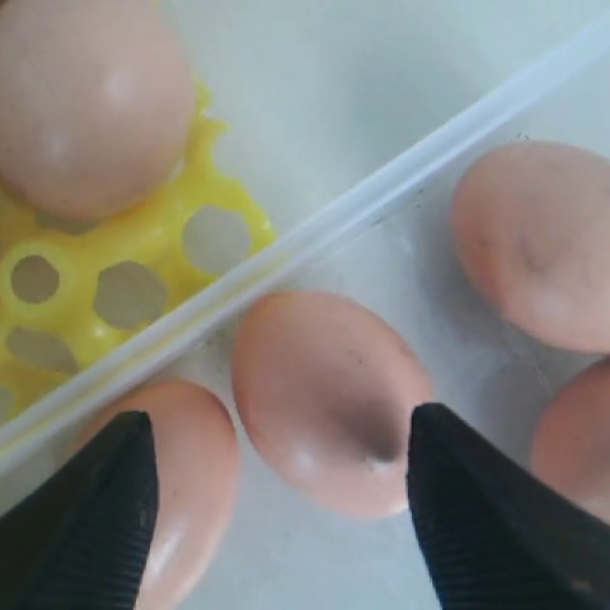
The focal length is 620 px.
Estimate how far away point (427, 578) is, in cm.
9.2
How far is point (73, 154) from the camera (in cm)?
11.8
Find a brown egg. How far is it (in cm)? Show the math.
Pixel: (569, 244)
Opposite edges: (566, 145), (566, 348)
Size in pixels = 348 - 145 = 203 px
Real size ≈ 4.8 cm
Distance = focal length × real size / size in pixels = 620 × 4.8 / 203 = 14.7 cm
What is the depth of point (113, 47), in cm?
11.7
